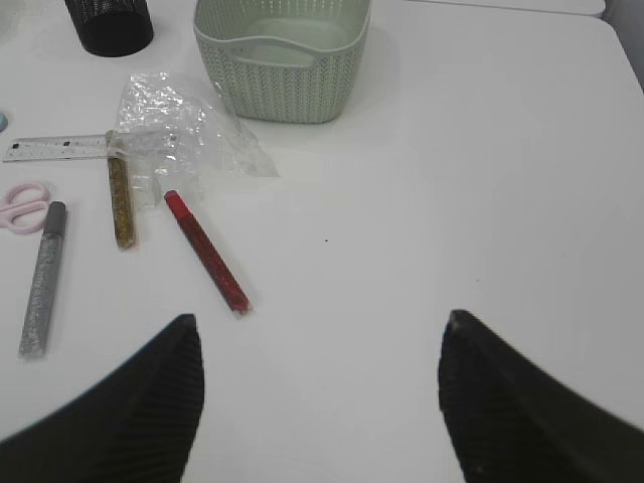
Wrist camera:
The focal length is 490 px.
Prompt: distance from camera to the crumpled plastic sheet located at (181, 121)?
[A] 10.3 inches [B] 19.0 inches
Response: B

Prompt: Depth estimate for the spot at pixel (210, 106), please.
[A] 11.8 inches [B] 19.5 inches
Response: B

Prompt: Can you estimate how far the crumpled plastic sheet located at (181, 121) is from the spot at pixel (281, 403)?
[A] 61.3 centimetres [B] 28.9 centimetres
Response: B

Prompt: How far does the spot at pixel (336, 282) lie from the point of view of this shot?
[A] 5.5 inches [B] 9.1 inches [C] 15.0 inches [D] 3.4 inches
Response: C

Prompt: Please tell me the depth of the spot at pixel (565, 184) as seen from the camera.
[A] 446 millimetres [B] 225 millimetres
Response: A

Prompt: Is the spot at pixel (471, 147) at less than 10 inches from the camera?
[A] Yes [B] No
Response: B

